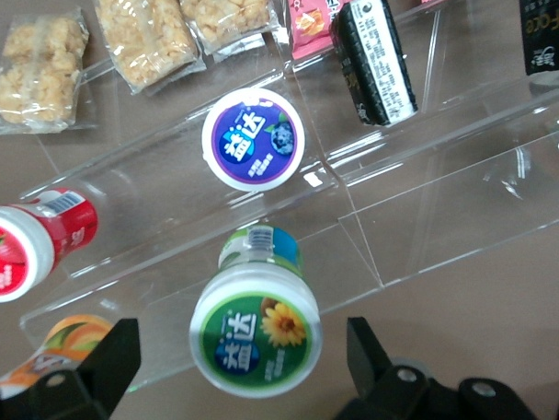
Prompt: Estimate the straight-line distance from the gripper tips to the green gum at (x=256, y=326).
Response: About 0.6 inches.

